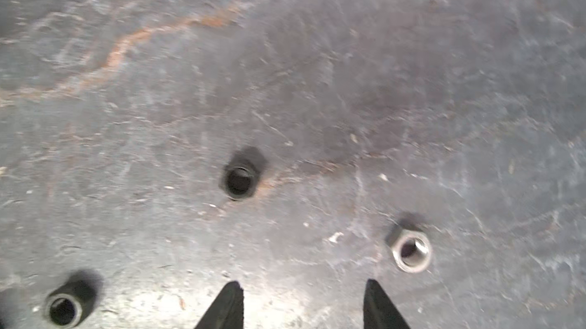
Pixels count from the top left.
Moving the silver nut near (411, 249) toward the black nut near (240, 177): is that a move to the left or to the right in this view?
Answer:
left
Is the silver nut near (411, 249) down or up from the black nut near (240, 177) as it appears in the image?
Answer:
down
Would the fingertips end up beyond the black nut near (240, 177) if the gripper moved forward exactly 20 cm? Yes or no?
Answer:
Yes
